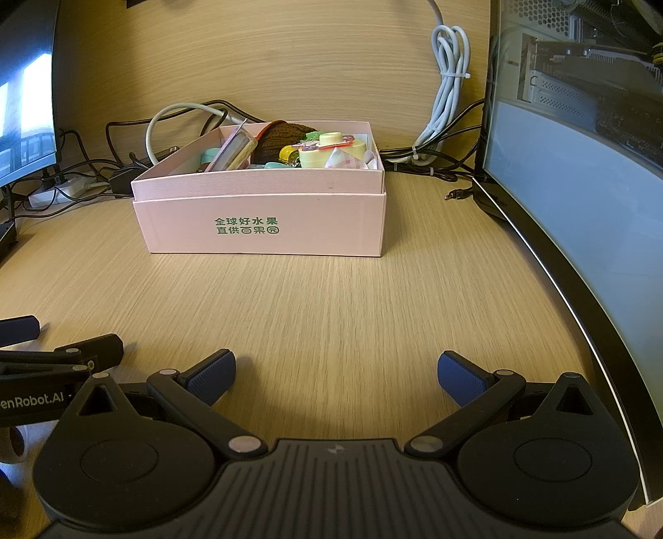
Tell me how far into the scene the spot at pixel column 347, row 189 sits, measured from the camera. Reply in plain English. Answer: It's roughly 197mm from the lens.
How far away does the spot at pixel column 199, row 103 sit from the point where this was shot? Reply in plain English. Answer: That's 350mm.
What depth does the camera see the spot at pixel column 279, row 55 at? Reply in plain English. Answer: Close to 312mm.
depth from camera for the spot at pixel column 250, row 192
Reply in plain English. Answer: Depth: 196mm.
Compared with the spot at pixel column 356, row 223, is the spot at pixel column 199, row 438 closer to the camera? Reply YES or NO. Answer: YES.
